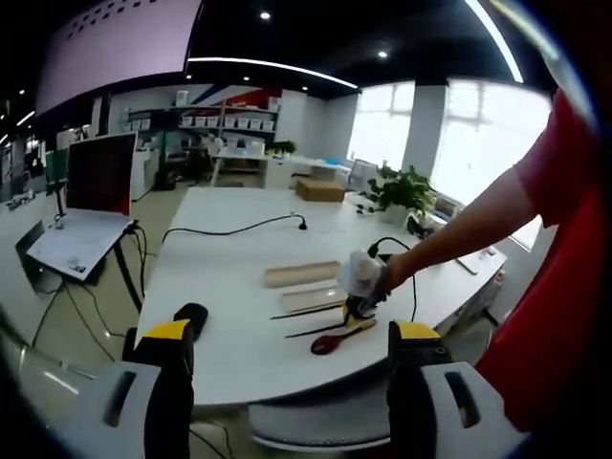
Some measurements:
Give an estimate of the distance between the outstretched bare forearm at (469, 225) and the counter at (229, 287). Use metres. -> 0.52 m
Of the outstretched bare forearm at (469, 225) and the counter at (229, 287), which sits deeper in the scene? -> The counter
Measure how far the point at (158, 92) and the point at (252, 374) are from each other. Use metres. -> 6.64 m
Range to the point at (434, 114), in metres? -> 2.20 m
distance camera the point at (252, 374)
Use metres. -> 0.28 m
From the camera, how far is the point at (181, 90), in metres? -> 3.90 m
I'm checking: the point at (384, 100) further than 5 m from the camera? -> Nope
i need the depth for the point at (411, 256)
Use metres. -> 0.33 m
